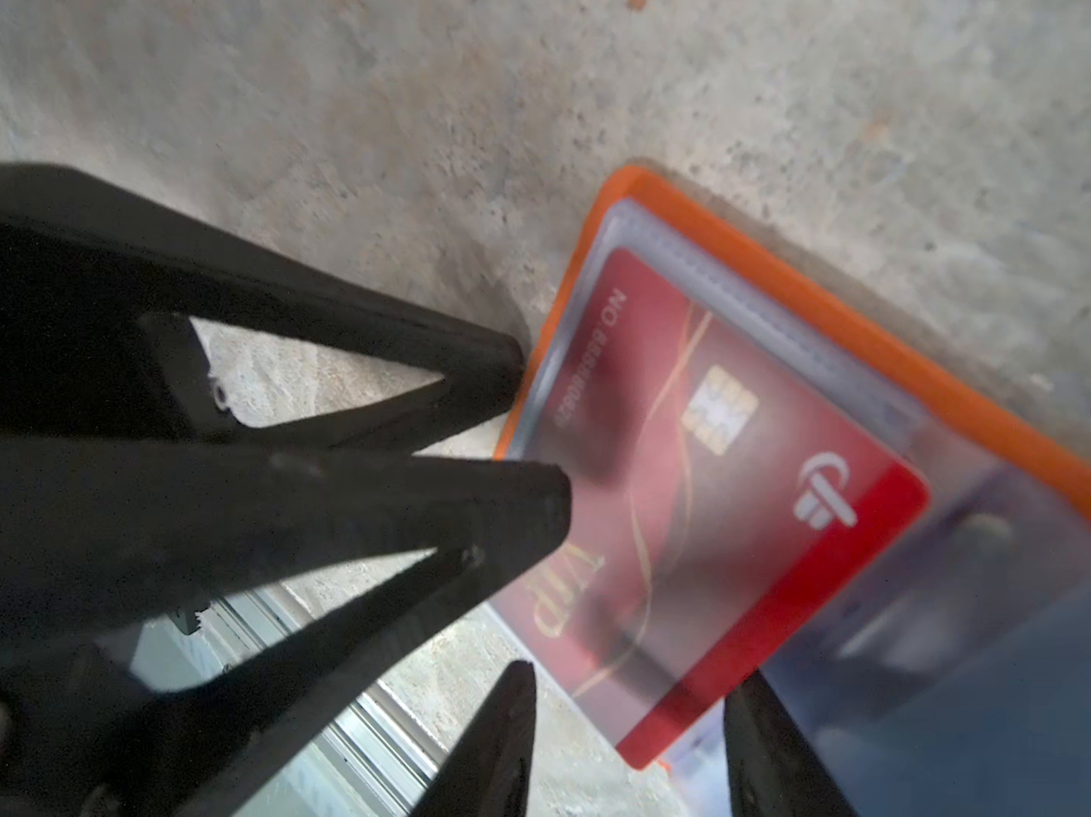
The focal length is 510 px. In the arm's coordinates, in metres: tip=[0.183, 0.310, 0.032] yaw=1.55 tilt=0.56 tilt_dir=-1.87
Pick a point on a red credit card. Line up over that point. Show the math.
Red credit card: at (739, 495)
Where the gripper would land: (629, 670)
Error right in the picture ≈ 0.018 m
Error up in the picture ≈ 0.038 m
Picture right, in the arm's axes = (cos(yaw), sin(yaw)) = (cos(1.55), sin(1.55)) = (0.021, 1.000)
Picture up, in the arm's axes = (-sin(yaw), cos(yaw)) = (-1.000, 0.021)
Move = error right × picture right + error up × picture up = 0.018 × (0.021, 1.000) + 0.038 × (-1.000, 0.021) = (-0.038, 0.019) m
Goal = tip + move = (0.183, 0.310) + (-0.038, 0.019) = (0.145, 0.329) m
Length of the move = √((-0.038)² + 0.019²) = 0.042 m
Lined up before the move (within 0.02 m)? 0.042 ≥ 0.02, so no
